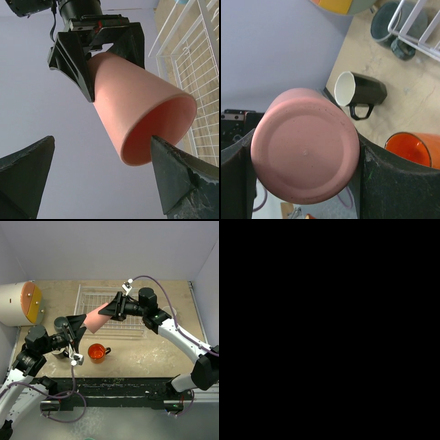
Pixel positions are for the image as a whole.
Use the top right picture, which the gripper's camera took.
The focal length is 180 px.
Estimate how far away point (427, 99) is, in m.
0.357
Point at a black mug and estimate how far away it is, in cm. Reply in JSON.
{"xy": [364, 93], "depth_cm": 41.3}
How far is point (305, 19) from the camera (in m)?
0.613
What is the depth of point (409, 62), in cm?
40.1
